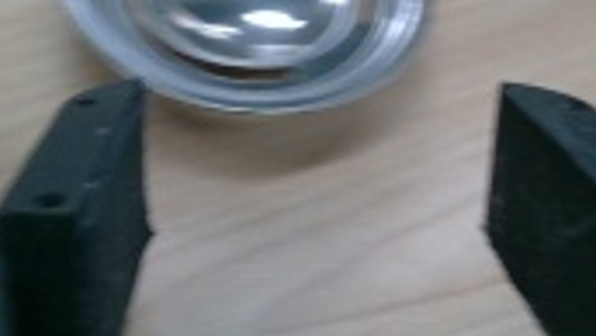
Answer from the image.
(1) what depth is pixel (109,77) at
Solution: Pixel (109,77) sits about 14.5cm away.
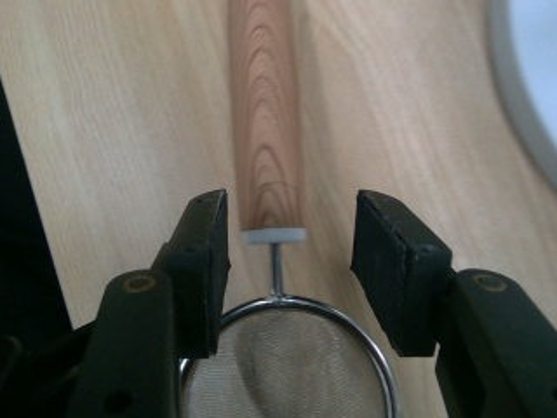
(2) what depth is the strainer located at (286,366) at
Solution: The strainer located at (286,366) sits about 13.9cm away.
